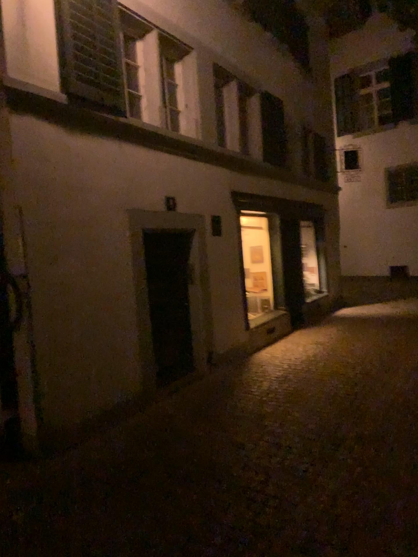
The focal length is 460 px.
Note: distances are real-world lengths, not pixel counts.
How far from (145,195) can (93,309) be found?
1.44 meters

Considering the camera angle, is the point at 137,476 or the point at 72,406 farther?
the point at 72,406

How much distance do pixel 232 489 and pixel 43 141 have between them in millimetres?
3010

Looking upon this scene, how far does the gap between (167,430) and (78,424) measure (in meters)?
0.78

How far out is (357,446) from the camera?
12.0ft

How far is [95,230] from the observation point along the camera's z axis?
4.30m

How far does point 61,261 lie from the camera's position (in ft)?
12.8

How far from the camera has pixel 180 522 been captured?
275cm

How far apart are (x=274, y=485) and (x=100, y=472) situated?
128cm

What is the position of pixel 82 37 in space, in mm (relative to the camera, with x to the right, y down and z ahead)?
(-1098, -2063, 4051)

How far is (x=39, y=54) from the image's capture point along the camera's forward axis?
3.76m

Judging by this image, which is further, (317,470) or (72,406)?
(72,406)

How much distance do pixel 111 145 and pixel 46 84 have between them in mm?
850

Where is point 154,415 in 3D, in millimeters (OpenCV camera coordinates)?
(-527, 1411, 4555)

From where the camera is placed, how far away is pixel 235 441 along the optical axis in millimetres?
3875

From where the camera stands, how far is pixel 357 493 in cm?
298

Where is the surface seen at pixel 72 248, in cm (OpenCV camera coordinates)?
(-118, -21, 402)

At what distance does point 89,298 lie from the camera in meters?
4.19

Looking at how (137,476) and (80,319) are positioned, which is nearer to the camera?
(137,476)

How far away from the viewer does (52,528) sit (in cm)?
274

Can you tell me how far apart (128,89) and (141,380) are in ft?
9.92
